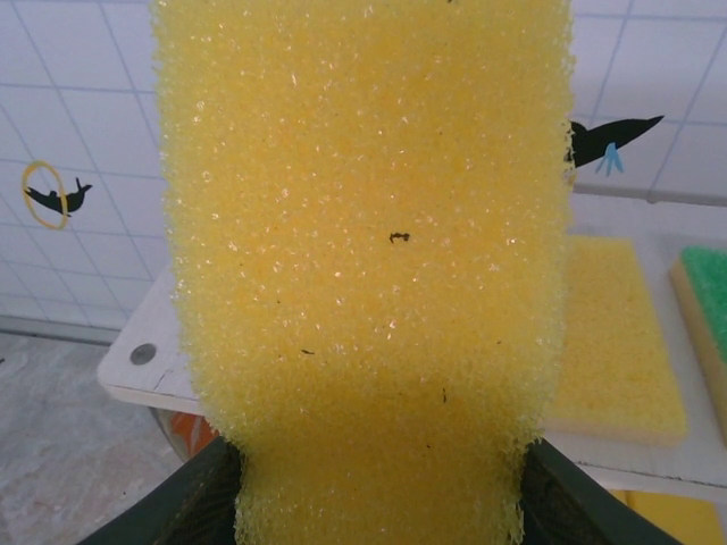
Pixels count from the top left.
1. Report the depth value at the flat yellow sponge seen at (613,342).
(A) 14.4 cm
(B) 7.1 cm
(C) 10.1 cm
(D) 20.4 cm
(D)
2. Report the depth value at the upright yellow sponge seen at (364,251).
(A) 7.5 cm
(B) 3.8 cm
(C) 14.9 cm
(A)
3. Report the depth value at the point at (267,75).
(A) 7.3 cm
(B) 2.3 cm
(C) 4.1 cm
(A)
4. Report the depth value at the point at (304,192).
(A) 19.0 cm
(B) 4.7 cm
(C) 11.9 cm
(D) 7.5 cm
(D)
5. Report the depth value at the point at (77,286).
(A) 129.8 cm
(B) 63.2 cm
(B)
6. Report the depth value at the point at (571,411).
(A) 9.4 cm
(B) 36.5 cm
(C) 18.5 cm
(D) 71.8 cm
(C)
